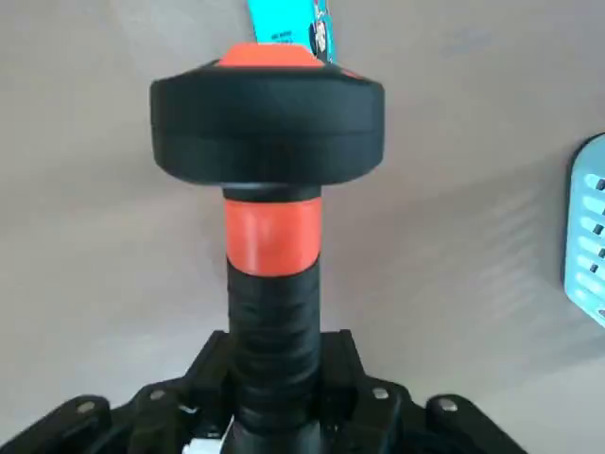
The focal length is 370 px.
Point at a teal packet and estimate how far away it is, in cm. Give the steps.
Location: (288, 20)
Opposite edges: (254, 32), (333, 32)
Apparent span = 333 - 254 = 79 px
Physical span ≈ 5.0 cm
Depth = focal length · physical span / apparent span = 370 · 5.0 / 79 = 23.4 cm
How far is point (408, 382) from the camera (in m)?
0.38
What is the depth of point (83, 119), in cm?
23.4
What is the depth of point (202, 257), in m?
0.29
